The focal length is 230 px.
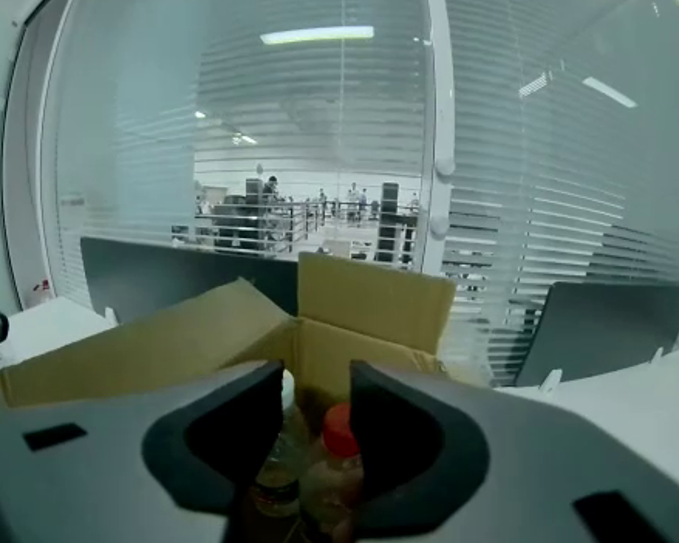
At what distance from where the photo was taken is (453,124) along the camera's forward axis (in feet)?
1.037

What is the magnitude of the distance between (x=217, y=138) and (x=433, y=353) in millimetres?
531

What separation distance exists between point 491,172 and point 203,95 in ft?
1.944

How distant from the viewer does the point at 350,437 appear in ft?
0.426

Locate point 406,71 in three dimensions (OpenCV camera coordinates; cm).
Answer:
(12.9, -34.7, 32.5)

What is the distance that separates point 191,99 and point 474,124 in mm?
575

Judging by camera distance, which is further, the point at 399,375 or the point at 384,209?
the point at 384,209

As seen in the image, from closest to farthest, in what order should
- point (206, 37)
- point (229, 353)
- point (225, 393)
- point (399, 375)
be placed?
point (225, 393)
point (399, 375)
point (229, 353)
point (206, 37)

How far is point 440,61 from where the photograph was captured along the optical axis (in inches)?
11.23

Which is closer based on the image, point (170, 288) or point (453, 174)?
point (453, 174)

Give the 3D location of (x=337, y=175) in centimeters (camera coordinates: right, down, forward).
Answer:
(-0.1, -17.4, 40.1)

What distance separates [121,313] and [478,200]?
86.1cm

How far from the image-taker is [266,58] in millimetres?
331

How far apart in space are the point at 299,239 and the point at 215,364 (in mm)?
297

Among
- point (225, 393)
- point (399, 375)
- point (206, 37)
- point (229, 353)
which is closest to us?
point (225, 393)

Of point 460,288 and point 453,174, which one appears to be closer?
point 453,174

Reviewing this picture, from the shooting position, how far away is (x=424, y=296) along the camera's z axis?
22.7 cm

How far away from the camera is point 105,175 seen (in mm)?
431

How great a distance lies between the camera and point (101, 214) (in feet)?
1.530

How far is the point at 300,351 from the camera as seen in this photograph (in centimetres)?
30.2

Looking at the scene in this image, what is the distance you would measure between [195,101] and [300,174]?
12.01 inches

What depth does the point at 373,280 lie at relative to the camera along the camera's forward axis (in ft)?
0.796

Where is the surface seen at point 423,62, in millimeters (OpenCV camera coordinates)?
(159, -358, 310)
